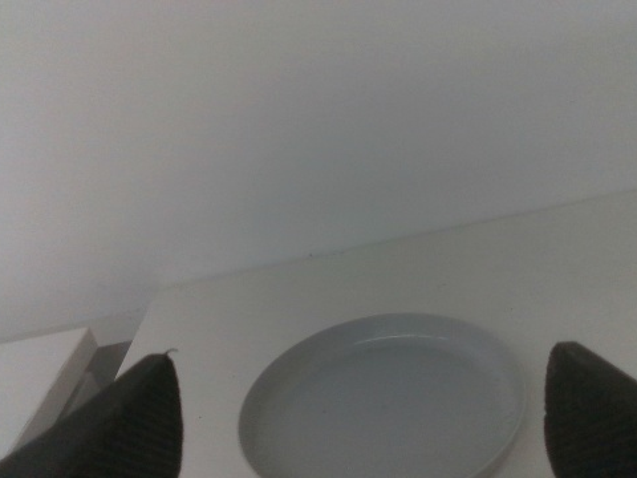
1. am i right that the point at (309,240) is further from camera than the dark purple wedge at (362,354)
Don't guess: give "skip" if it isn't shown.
skip
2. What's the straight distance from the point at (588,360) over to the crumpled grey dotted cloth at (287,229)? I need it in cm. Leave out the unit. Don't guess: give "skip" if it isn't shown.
skip
3. Estimate how far from the lens the light grey bowl at (377,400) is. I need it in cm. Leave out the unit. Don't guess: give "skip" if it isn't shown.
41.3
